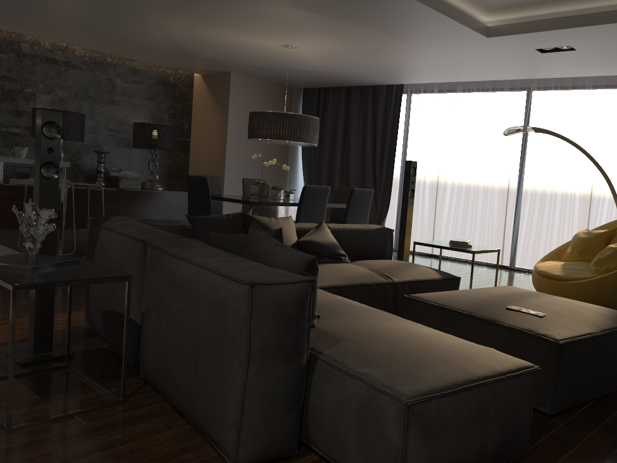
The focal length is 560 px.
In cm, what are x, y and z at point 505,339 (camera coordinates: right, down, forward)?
(98, 54, 269)

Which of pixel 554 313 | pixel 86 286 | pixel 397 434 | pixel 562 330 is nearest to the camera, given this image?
pixel 397 434

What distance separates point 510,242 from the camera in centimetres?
740

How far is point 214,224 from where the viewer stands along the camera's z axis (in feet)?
12.2

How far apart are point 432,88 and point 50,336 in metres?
6.52

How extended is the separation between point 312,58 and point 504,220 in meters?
3.36

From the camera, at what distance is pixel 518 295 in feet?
10.5

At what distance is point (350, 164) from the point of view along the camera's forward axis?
29.2 ft

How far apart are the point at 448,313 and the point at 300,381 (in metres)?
1.27

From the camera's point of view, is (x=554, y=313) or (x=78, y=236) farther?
(x=78, y=236)

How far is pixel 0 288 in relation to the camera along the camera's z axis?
4.58m

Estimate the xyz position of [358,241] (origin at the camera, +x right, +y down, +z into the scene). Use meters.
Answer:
(0.41, 0.08, 4.52)

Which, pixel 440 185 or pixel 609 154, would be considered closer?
pixel 609 154

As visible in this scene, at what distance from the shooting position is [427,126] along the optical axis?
8.24m

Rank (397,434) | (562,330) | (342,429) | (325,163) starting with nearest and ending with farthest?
(397,434) → (342,429) → (562,330) → (325,163)

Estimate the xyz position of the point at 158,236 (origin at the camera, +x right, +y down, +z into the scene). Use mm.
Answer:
(-744, 23, 2886)

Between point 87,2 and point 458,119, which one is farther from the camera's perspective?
point 458,119

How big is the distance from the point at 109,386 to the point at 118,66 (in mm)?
6562

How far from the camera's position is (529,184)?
722cm

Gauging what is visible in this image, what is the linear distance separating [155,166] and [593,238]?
6.06 meters

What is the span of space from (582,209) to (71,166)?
22.4 ft

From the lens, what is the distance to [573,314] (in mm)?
2869

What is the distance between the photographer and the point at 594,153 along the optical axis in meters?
6.66
